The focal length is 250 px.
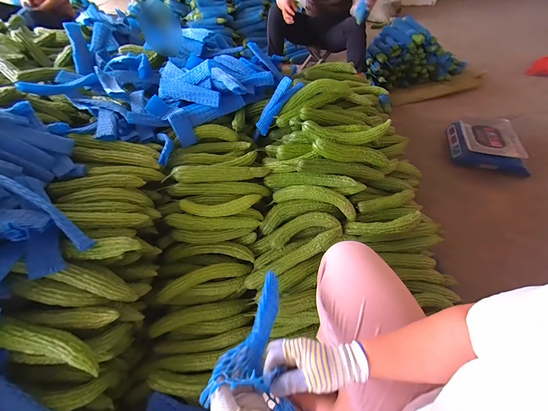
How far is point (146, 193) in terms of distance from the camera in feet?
2.379

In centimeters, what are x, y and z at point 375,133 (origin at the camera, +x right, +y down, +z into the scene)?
(29.0, -20.7, 70.3)

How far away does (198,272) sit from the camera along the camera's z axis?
0.686 metres

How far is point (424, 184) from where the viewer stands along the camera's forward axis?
3.908 feet

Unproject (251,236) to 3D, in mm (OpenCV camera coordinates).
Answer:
(-67, 93, 731)

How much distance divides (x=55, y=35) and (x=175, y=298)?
1.469 m

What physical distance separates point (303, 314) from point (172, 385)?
1.183 feet

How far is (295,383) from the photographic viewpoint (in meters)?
0.334

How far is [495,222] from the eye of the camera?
1.146 metres

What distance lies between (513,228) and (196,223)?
1390 mm

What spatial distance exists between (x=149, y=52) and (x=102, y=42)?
21.6cm

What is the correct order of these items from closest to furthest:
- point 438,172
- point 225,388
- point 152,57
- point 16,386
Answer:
point 225,388, point 16,386, point 152,57, point 438,172

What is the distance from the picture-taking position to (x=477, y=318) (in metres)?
0.313

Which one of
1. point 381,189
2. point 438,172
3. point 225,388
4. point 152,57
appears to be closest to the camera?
point 225,388

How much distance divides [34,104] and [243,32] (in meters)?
1.497

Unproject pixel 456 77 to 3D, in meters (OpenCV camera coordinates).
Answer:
(1.086, -0.759, 1.459)

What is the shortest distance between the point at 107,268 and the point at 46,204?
0.184 meters

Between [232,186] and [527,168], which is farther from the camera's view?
[527,168]

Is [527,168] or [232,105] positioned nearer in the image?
[232,105]

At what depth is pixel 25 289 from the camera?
49.6cm

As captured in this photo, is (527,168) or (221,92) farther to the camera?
(527,168)

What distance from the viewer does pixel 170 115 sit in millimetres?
761

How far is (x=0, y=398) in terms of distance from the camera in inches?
17.38
